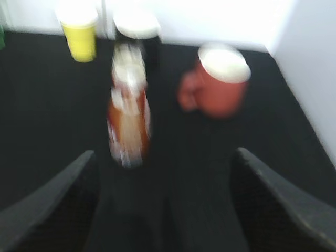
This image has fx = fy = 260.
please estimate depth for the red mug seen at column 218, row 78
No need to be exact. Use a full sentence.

In this image, the depth of the red mug seen at column 218, row 78 is roughly 15 inches.

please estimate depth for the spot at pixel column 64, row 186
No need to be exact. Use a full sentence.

In this image, the depth of the spot at pixel column 64, row 186 is roughly 3 inches.

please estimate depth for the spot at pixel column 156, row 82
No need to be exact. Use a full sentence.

In this image, the depth of the spot at pixel column 156, row 82 is roughly 18 inches.

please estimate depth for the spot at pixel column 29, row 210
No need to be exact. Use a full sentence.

In this image, the depth of the spot at pixel column 29, row 210 is roughly 3 inches.

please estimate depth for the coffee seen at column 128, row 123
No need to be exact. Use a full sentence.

In this image, the depth of the coffee seen at column 128, row 123 is roughly 12 inches.

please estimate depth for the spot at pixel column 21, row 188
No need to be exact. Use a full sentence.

In this image, the depth of the spot at pixel column 21, row 188 is roughly 12 inches.

